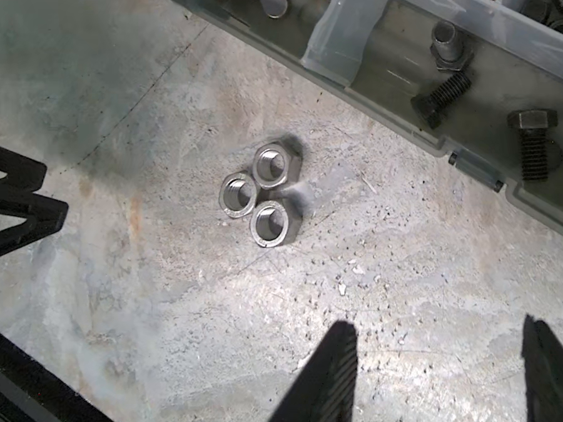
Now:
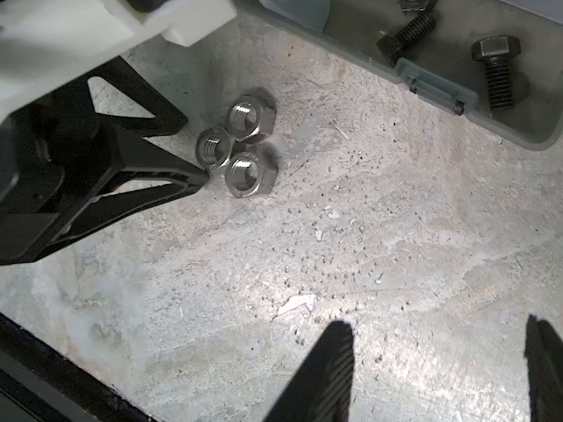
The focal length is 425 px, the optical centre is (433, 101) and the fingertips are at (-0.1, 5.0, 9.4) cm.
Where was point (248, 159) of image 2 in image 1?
[273, 208]
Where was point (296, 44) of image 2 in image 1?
[326, 90]
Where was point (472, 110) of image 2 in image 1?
[511, 192]
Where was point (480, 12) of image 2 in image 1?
[516, 74]
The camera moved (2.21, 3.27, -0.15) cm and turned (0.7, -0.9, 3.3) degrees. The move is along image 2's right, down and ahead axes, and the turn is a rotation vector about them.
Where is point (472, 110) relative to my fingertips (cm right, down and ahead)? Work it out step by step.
Same point in image 1: (511, 192)
Lens distortion: small
Without the rotation = (511, 192) rotated by (-0.7, 0.9, -3.3) degrees = (523, 193)
Disparity in y = 193 - 110 = 83 px
Pixels from centre = 193 - 101 = 92 px
Depth = (focal length · move down - pixels from centre · move ahead) / disparity = (425 · 3.27 - 92 · (-0.15)) / 83 = (1389.75 - (-13.8)) / 83 = 1403.55 / 83 = 16.9 cm
Right of the camera = (x - centre x) · depth / focal length = (472 - 433) · 16.9 / 425 = 1.6 cm
Down from the camera = (y - centre y) · depth / focal length = (110 - 101) · 16.9 / 425 = 0.4 cm
From the fingertips = (right, down, depth) - fingertips = (1.6, 0.4, 16.9) - (-0.1, 5.0, 9.4) = (1.7, -4.6, 7.5) cm
Would the fingertips close on that exact spot? no
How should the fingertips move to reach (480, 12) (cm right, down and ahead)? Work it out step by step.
Same point in image 1: (516, 74)
Lens distortion: small
Without the rotation = (516, 74) rotated by (-0.7, 0.9, -3.3) degrees = (521, 74)
Disparity in y = 74 - 12 = 62 px
Pixels from centre = 74 - 101 = -27 px
Depth = (focal length · move down - pixels from centre · move ahead) / disparity = (425 · 3.27 - (-27) · (-0.15)) / 62 = (1389.75 - 4.05) / 62 = 1385.7 / 62 = 22.4 cm
Right of the camera ≈ 2.5 cm
Down from the camera ≈ -4.4 cm
From the fingertips = (right, down, depth) - fingertips = (2.5, -4.4, 22.4) - (-0.1, 5.0, 9.4) = (2.6, -9.4, 13.0) cm
Would the fingertips close on that exact spot? no
